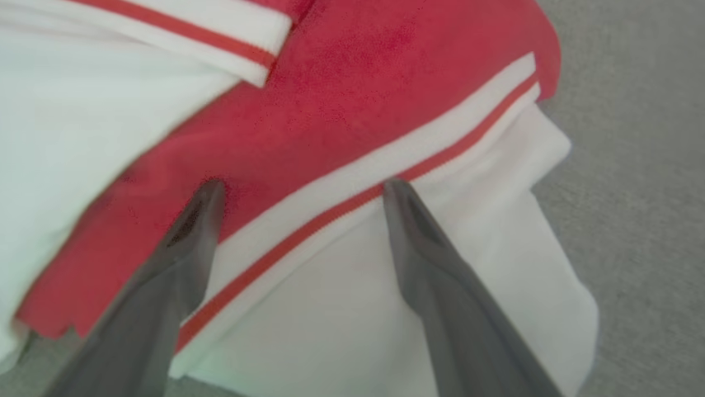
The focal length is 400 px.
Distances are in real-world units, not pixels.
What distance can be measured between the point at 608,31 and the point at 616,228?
0.10 m

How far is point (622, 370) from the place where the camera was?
0.415 feet

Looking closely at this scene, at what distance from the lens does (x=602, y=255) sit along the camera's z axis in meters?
0.14

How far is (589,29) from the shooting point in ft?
0.60

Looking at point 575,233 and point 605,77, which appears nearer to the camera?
point 575,233

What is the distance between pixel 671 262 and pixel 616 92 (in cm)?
6.8

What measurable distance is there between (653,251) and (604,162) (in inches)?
1.32

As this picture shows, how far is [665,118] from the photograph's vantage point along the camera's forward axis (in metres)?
0.17

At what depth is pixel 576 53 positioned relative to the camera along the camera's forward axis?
17.3cm

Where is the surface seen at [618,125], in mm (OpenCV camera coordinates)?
(100, -28, 161)

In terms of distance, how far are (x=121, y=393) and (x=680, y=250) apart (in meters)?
0.17

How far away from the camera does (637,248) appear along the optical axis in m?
0.14

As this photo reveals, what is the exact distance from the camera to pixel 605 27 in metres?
0.18

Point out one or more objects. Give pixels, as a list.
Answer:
- garment (307, 32)

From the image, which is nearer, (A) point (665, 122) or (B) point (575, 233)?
(B) point (575, 233)

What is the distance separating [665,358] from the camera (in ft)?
0.43

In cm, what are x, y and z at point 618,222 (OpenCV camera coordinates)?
(8.9, 0.8, 14.4)
